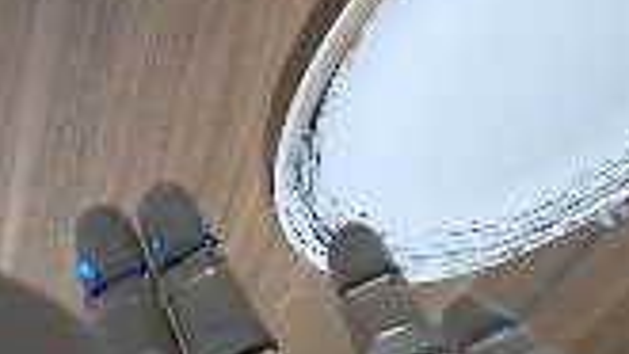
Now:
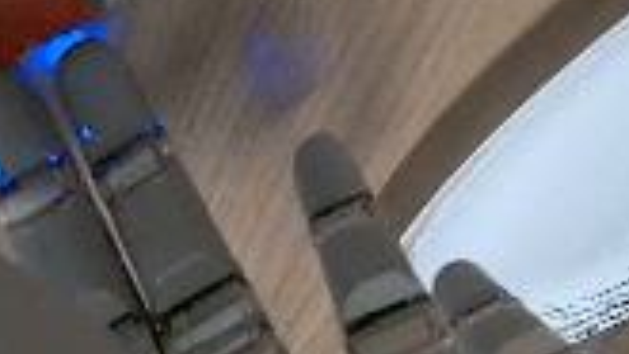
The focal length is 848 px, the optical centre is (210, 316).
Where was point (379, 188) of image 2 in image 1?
[278, 71]
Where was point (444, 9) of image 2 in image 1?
out of view
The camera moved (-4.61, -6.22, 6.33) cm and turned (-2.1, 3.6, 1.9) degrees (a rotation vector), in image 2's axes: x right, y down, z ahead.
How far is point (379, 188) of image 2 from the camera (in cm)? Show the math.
In image 1: (278, 71)
Lens distortion: small, but non-square pixels can throw off triangulation
Depth by eye ≈ 23.6 cm
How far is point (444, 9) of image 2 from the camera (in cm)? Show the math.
In image 1: out of view, so can't triangulate
Depth by eye ≈ 18.7 cm
